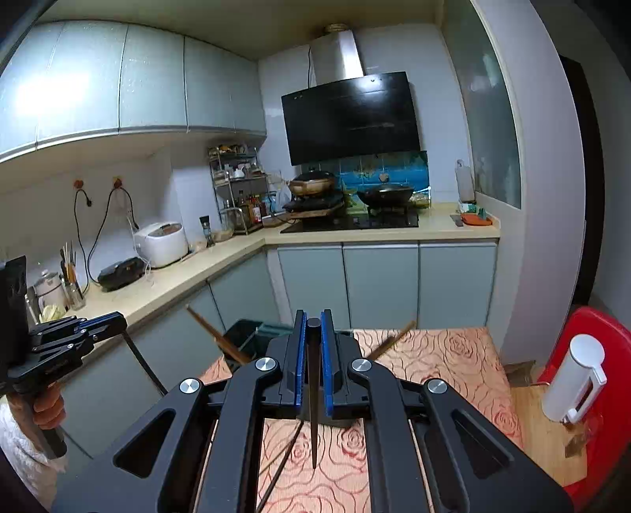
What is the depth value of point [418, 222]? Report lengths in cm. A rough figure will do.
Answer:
about 113 cm
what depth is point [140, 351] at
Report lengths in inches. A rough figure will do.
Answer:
about 25 in
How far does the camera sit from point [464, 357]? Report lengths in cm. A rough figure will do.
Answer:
about 41 cm
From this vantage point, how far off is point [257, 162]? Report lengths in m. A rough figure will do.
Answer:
about 1.67 m
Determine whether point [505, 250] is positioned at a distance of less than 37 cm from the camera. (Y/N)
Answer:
N
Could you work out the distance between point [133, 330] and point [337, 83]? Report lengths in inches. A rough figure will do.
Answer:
about 65 in
